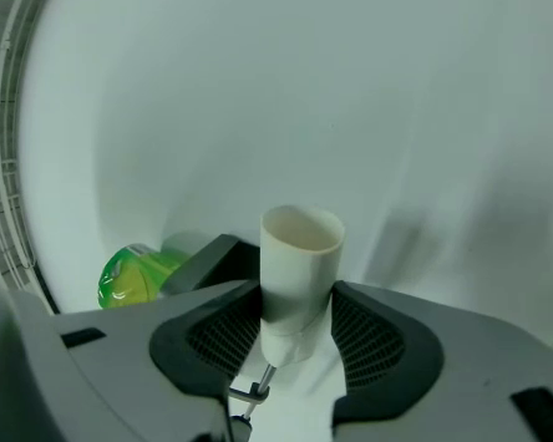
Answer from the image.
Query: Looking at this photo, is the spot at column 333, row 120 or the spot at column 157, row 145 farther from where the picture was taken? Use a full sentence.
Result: Between the spot at column 333, row 120 and the spot at column 157, row 145, the object deeper in the scene is the spot at column 157, row 145.
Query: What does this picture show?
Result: A robot gripper with two dark-padded fingers holds a hollow white tube over a white surface, with a metal rod below the tube and a green and yellow shiny package to the left.
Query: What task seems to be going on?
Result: Putting a tube on, or taking it off, a metal rod
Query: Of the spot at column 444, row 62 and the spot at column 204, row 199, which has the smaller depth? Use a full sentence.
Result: From the camera's viewpoint, the closer of the spot at column 444, row 62 and the spot at column 204, row 199 is the spot at column 444, row 62.
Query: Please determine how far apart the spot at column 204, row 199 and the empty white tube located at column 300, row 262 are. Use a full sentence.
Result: As the crow flies, the spot at column 204, row 199 to the empty white tube located at column 300, row 262 is 13.5 cm.
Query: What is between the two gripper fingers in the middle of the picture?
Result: A hollow white tube
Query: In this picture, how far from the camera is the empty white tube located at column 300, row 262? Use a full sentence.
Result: The z-distance from the camera to the empty white tube located at column 300, row 262 is 7.4 cm.
